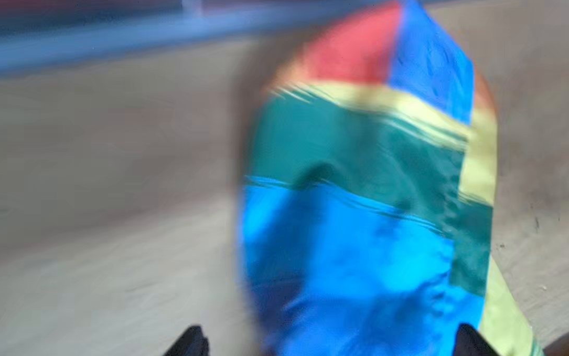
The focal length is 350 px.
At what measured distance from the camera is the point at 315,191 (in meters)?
0.19

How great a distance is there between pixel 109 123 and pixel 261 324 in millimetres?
133

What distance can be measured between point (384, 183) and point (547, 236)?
161 mm

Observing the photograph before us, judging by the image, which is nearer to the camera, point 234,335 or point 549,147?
point 234,335

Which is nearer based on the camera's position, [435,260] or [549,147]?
[435,260]

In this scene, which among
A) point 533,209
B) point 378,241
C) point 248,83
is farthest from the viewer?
point 533,209

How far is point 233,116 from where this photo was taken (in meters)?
0.22

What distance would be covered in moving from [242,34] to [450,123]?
14.7 centimetres

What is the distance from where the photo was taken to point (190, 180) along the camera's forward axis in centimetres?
20.7

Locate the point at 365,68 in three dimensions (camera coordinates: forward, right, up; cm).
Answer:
(20.4, 5.0, 6.2)

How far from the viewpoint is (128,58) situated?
0.708 ft

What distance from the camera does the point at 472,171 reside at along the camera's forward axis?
205mm

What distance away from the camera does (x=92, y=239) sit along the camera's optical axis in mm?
191

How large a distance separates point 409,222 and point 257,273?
84 millimetres

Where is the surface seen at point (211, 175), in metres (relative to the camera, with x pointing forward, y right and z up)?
(0.210, -0.041, 0.002)

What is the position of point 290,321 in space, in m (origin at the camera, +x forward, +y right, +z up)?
(0.177, 0.004, -0.063)

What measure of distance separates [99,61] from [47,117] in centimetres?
4.0

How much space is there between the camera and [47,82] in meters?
0.20

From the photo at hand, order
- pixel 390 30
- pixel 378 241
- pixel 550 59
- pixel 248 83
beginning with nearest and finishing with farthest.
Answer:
pixel 378 241
pixel 390 30
pixel 248 83
pixel 550 59

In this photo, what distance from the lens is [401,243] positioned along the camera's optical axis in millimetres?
184

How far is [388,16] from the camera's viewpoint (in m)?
0.21

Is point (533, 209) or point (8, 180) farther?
point (533, 209)

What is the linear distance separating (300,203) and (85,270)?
109 mm
